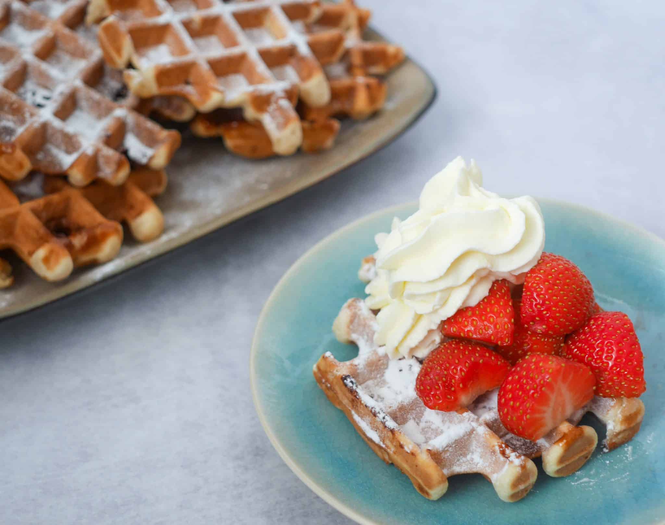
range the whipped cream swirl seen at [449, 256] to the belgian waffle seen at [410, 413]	2.3 inches
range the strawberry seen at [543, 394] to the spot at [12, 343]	9.1 inches
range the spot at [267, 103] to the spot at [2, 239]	5.5 inches
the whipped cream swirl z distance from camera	14.6 inches
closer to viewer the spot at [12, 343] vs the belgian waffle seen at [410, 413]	the belgian waffle seen at [410, 413]
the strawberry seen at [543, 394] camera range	13.6 inches
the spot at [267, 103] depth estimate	19.6 inches
